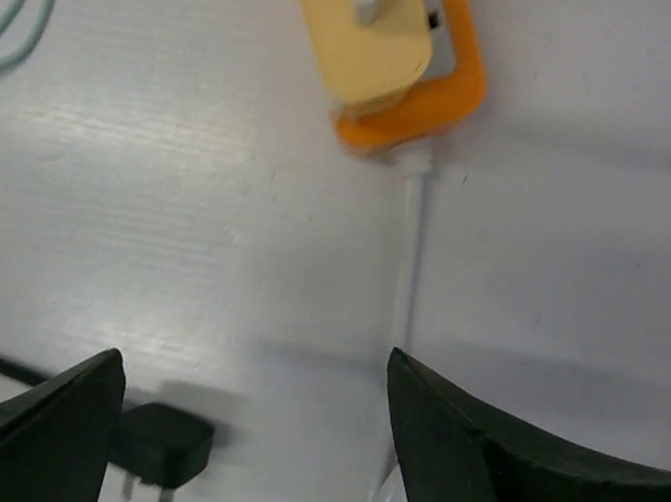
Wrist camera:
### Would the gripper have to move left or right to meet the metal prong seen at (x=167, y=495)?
left

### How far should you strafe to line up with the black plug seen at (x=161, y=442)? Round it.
4 centimeters left

